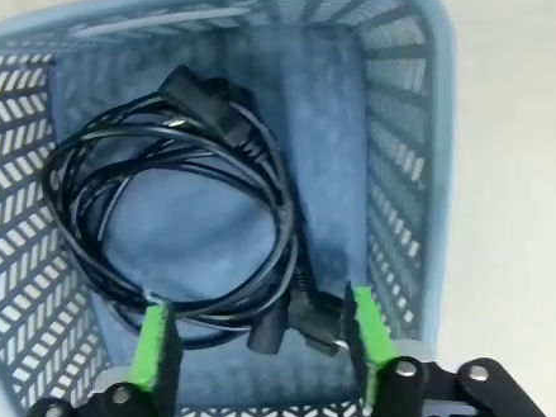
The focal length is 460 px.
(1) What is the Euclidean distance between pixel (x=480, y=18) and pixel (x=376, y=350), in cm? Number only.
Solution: 22.6
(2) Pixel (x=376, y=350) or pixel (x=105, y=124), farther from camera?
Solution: pixel (x=105, y=124)
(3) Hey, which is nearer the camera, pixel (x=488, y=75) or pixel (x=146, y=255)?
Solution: pixel (x=488, y=75)
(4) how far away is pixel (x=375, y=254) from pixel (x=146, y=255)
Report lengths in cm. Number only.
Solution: 15.4
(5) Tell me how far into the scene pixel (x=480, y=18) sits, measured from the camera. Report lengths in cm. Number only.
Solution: 24.8
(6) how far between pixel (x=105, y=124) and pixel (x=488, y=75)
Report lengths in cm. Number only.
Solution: 23.0
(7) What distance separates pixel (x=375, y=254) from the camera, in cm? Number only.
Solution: 27.3
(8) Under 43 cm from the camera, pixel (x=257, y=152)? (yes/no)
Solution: Yes.
